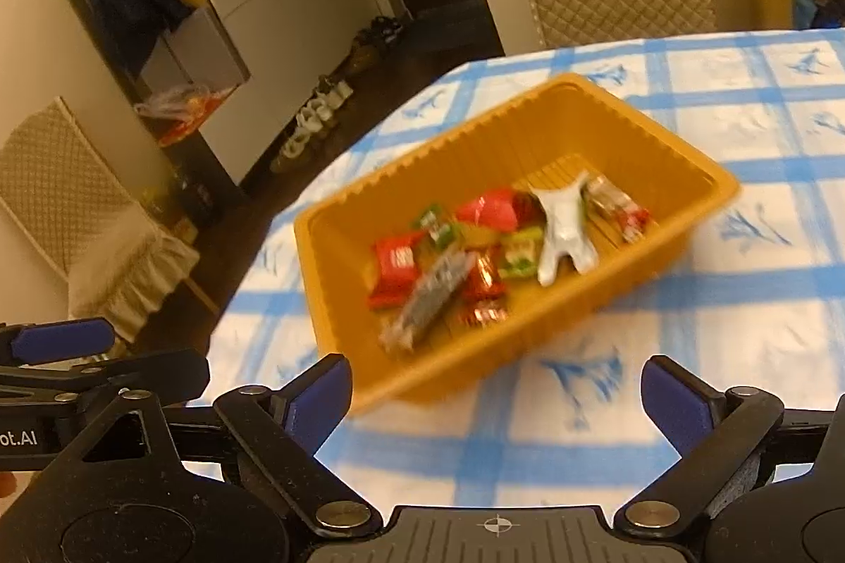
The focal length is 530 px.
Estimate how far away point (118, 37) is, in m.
1.618
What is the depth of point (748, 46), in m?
0.521
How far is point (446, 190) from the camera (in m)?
0.442
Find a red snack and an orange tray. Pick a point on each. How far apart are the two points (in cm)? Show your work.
Red snack: at (398, 271), depth ≈ 39.3 cm
Orange tray: at (566, 125), depth ≈ 45.1 cm
Offset across the image ≈ 18.3 cm
Depth offset = 45.1 − 39.3 = 5.8 cm
Total distance = √(offset across the image² + depth offset²) = √(18.3² + 5.8²) = 19.2 cm
